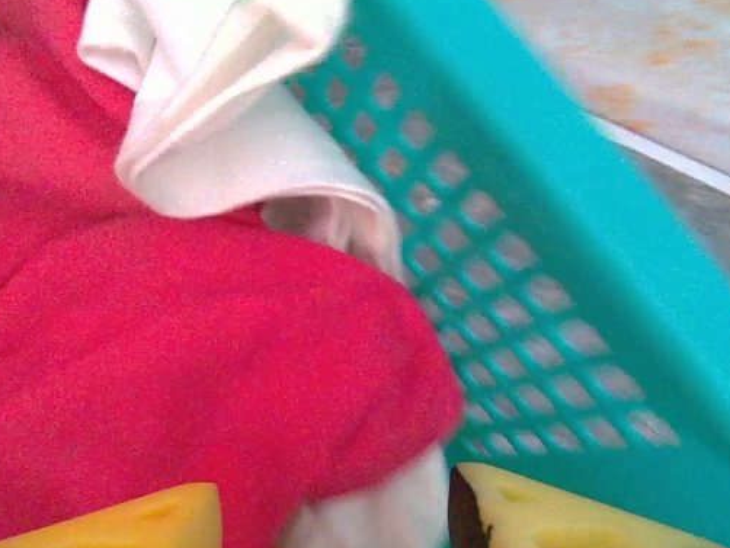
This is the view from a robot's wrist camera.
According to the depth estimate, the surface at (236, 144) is 0.119 metres from the camera.
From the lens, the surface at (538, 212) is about 0.107 metres away.
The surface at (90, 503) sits 0.111 metres from the camera.
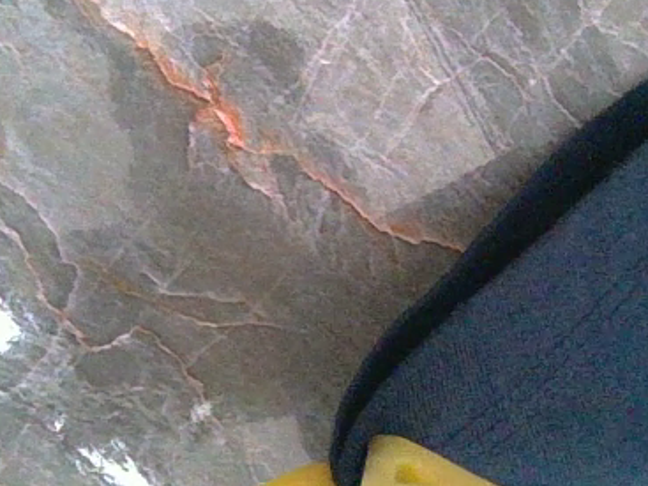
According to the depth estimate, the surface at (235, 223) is 0.117 metres from the camera.
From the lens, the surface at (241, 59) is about 0.112 metres away.
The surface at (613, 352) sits 0.138 metres from the camera.
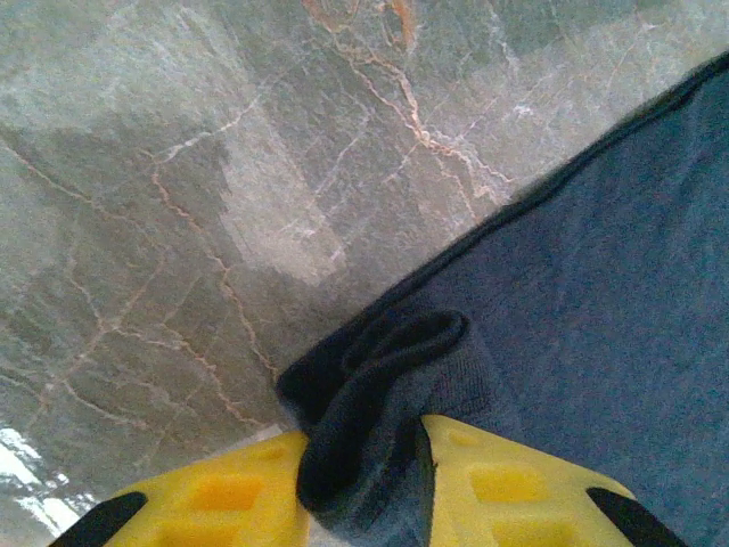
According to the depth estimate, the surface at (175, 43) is 0.082 metres from the camera.
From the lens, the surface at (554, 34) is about 0.118 metres away.
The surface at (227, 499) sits 0.072 metres from the camera.
